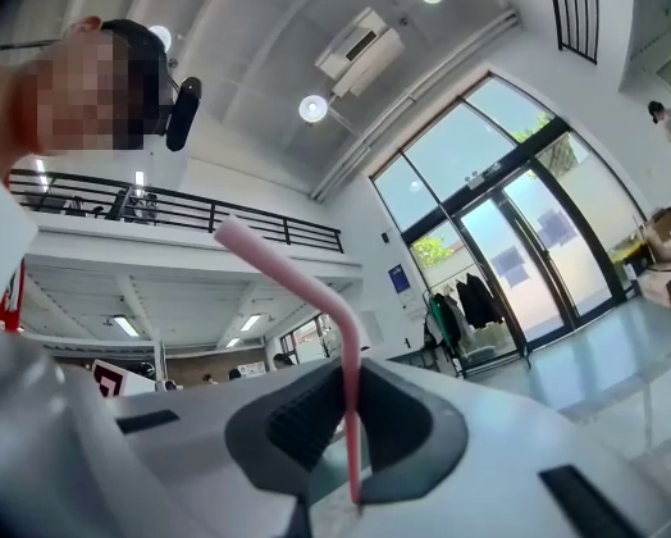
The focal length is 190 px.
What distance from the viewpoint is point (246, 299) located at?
327.0 centimetres

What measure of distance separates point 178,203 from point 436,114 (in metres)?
4.84

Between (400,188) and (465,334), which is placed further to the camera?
(400,188)

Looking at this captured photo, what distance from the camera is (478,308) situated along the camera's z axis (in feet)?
6.68

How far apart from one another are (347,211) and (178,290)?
3564mm

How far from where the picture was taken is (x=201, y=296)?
3.11 metres

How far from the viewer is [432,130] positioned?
3.03 metres

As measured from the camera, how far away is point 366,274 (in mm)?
3661

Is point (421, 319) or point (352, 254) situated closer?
point (421, 319)

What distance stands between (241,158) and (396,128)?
335.1 centimetres

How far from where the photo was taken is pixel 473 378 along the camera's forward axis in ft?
7.00

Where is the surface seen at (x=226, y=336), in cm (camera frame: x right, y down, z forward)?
(-296.3, 180.9, 478.5)

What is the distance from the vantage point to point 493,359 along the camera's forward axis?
2.13 m

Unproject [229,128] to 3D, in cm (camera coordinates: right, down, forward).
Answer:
(-236.7, -300.1, 339.5)

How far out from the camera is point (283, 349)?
20.748ft

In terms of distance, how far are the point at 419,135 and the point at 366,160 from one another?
1.23 meters

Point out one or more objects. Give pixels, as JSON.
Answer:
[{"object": "straw", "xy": [348, 381]}]

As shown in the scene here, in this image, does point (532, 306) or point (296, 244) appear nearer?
point (532, 306)
